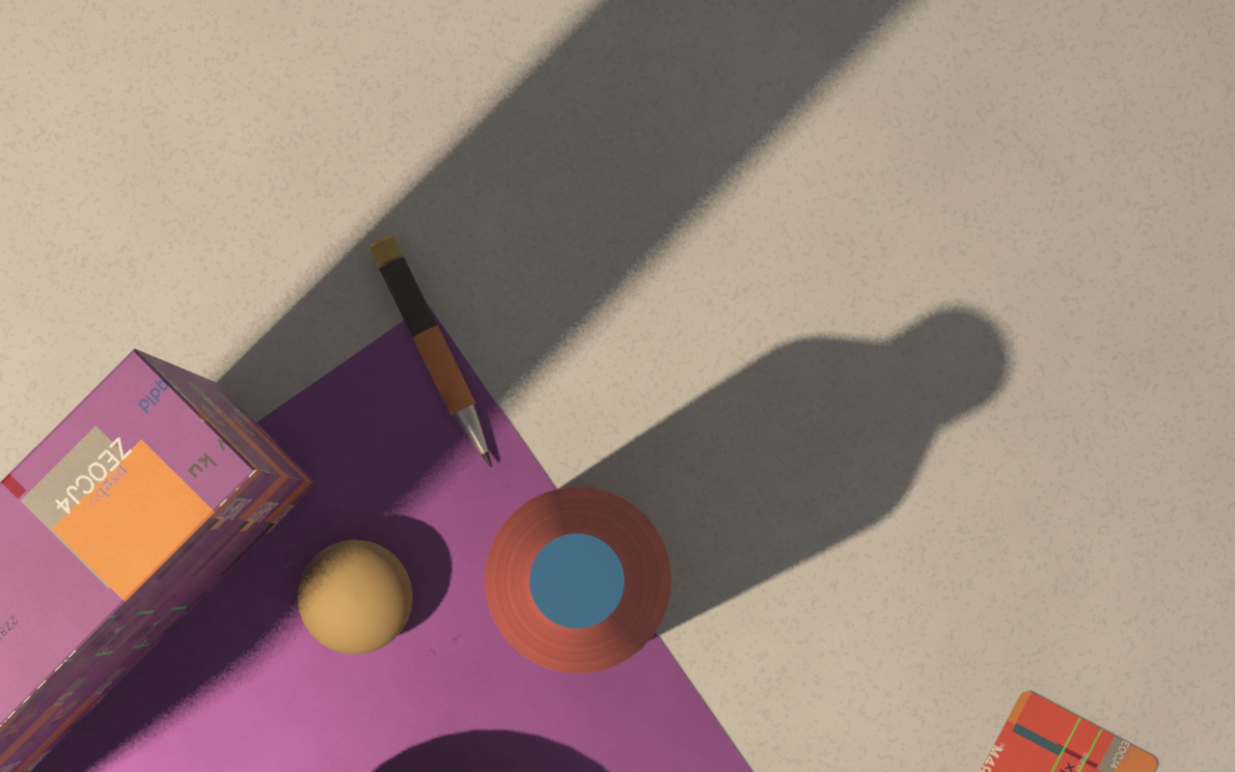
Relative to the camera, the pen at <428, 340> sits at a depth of 1.73 m.
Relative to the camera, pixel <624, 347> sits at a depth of 1.74 m.
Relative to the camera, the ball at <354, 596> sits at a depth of 1.70 m.
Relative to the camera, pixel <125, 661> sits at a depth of 1.67 m.
